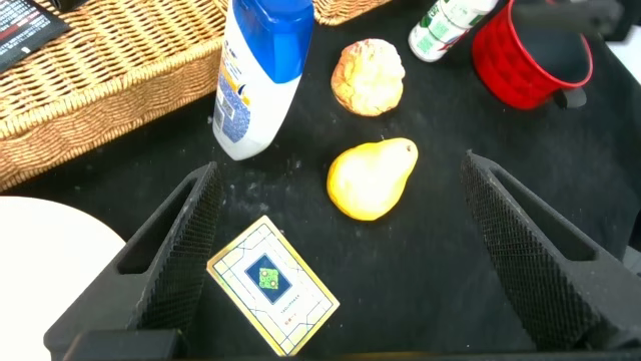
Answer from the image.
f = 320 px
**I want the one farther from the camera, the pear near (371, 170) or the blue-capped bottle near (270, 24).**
In terms of distance to the camera, between the pear near (371, 170) and the blue-capped bottle near (270, 24) the larger belongs to the pear.

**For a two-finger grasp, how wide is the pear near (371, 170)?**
The span of the pear near (371, 170) from edge to edge is 2.5 in.

